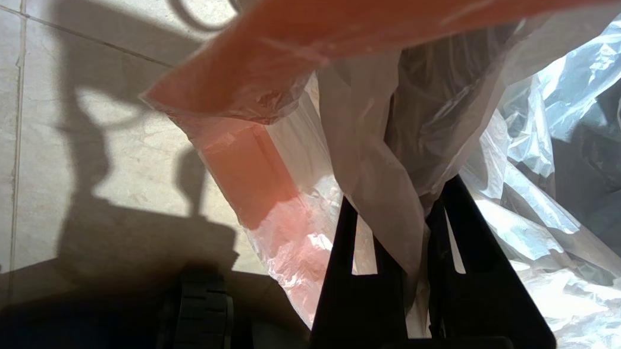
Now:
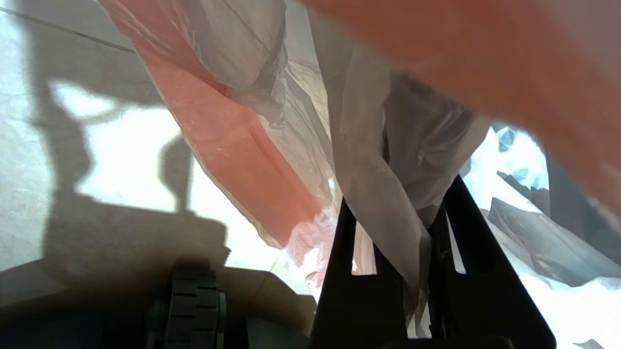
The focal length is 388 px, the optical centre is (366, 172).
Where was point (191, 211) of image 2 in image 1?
[204, 216]
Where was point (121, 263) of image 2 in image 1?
[131, 265]
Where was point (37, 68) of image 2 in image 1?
[66, 76]
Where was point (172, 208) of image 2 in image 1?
[185, 213]
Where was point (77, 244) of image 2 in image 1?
[90, 245]
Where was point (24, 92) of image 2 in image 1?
[52, 98]
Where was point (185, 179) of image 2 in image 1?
[199, 184]
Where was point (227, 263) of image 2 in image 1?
[234, 267]
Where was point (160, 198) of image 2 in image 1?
[174, 203]
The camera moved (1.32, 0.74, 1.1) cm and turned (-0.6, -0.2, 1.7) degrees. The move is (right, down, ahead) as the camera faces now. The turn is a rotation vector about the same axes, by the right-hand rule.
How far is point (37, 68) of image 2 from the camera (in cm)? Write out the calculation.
In image 1: (66, 76)
Lens distortion: small
Corrected for the turn = (66, 76) rotated by (0.6, 0.2, -1.7) degrees = (65, 81)
Shift in x = 65 - 37 = 28 px
Pixels from centre = 65 - 366 = -301 px
Depth = (focal length * move right - pixels from centre * move ahead) / shift = (388 * 1.32 - (-301) * 1.1) / 28 = (512.16 - (-331.1)) / 28 = 843.26 / 28 = 30.1 cm
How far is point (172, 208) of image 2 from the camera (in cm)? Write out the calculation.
In image 1: (185, 213)
Lens distortion: small
Corrected for the turn = (185, 213) rotated by (0.6, 0.2, -1.7) degrees = (188, 214)
Shift in x = 188 - 172 = 16 px
Pixels from centre = 188 - 366 = -178 px
Depth = (focal length * move right - pixels from centre * move ahead) / shift = (388 * 1.32 - (-178) * 1.1) / 16 = (512.16 - (-195.8)) / 16 = 707.96 / 16 = 44.2 cm
